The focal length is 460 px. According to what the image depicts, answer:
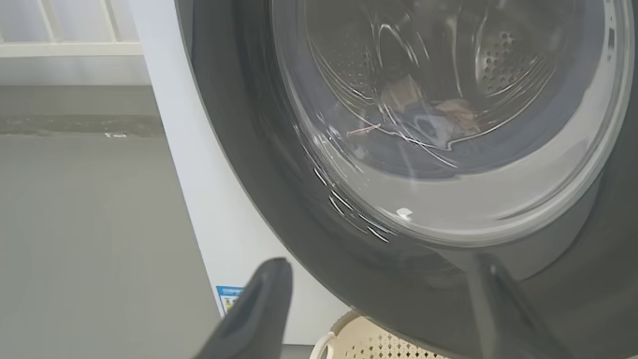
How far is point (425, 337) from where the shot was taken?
41.1cm

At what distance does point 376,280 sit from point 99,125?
1.325m

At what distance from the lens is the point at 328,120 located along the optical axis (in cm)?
51.1

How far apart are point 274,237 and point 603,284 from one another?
1.296ft

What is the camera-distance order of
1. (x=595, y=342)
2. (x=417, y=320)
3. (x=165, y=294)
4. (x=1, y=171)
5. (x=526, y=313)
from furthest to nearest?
(x=1, y=171) → (x=165, y=294) → (x=417, y=320) → (x=595, y=342) → (x=526, y=313)

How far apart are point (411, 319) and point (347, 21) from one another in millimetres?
304

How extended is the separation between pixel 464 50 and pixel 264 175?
249 millimetres

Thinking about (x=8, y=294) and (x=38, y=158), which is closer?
(x=8, y=294)

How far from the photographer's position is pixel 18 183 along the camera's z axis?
131.9 centimetres

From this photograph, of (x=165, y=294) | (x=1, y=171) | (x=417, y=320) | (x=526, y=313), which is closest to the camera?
(x=526, y=313)

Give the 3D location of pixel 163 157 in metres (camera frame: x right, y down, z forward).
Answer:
(-0.431, -0.057, 1.385)

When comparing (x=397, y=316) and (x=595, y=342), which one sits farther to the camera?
(x=397, y=316)

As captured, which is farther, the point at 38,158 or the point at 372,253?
the point at 38,158

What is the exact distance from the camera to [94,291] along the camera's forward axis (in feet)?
2.912

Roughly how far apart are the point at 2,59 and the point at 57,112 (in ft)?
1.043

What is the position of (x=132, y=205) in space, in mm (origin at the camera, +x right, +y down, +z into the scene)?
(-434, 66, 1157)

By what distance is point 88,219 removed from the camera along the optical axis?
3.677 feet

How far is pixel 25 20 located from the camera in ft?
4.878

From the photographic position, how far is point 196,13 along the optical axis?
44.0cm

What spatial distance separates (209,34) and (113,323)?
0.571 meters

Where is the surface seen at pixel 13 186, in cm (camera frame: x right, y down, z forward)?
(-78.8, 2.3, 131.1)

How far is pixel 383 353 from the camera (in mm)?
598

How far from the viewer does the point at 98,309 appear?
0.844m
